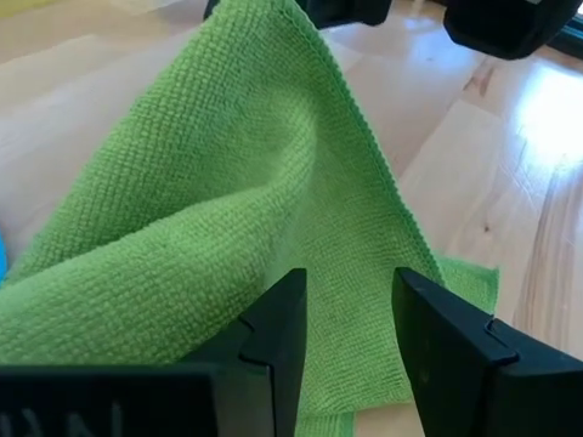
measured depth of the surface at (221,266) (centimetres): 9.6
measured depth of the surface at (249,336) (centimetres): 6.7
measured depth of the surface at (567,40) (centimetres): 44.6
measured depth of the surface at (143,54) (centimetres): 32.0
